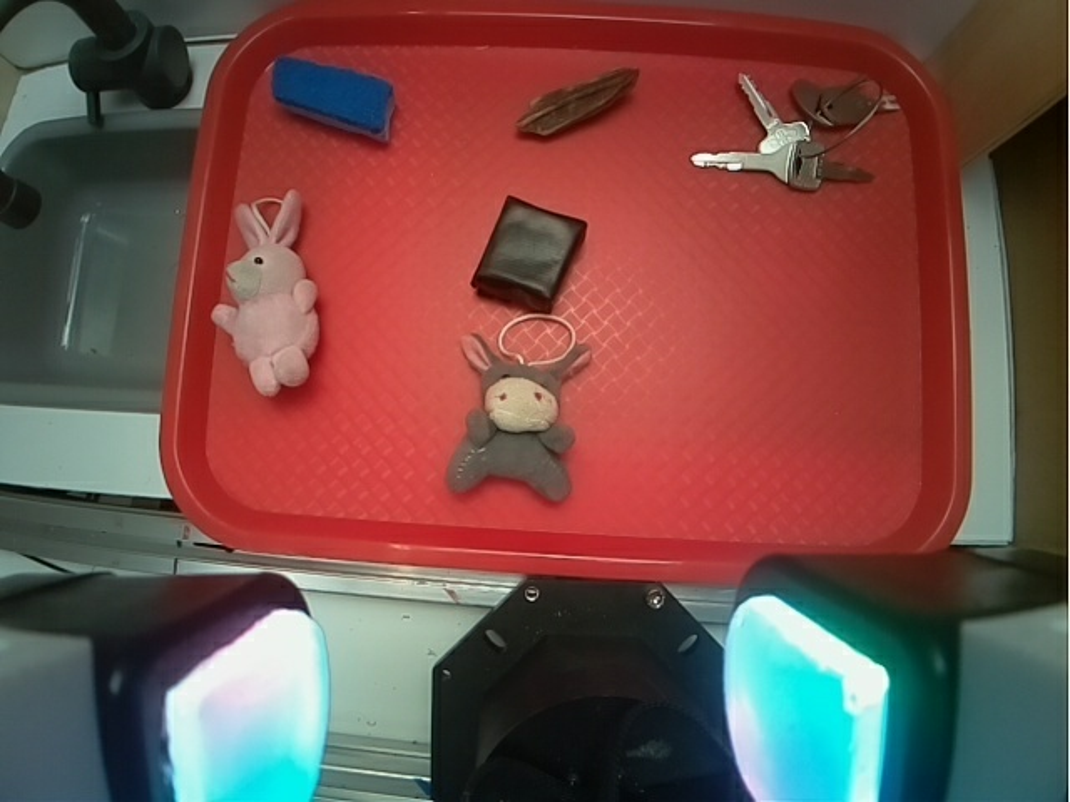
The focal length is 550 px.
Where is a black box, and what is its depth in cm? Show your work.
Location: (529, 251)
Endpoints: (509, 302), (548, 212)
Apparent size = √((548 - 509)² + (302 - 212)²) = 98 px
Actual size ≈ 4.9 cm
Depth = focal length × actual size / apparent size = 550 × 4.9 / 98 = 27.5 cm
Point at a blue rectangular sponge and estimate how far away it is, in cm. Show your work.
Location: (335, 97)
Endpoints: (324, 123), (342, 67)
Apparent size = √((342 - 324)² + (123 - 67)²) = 59 px
Actual size ≈ 3.2 cm
Depth = focal length × actual size / apparent size = 550 × 3.2 / 59 = 29.8 cm
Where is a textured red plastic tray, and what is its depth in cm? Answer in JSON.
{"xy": [805, 450], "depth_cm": 28.2}
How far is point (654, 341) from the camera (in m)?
0.289
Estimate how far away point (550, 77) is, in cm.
30.5
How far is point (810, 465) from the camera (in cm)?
28.1
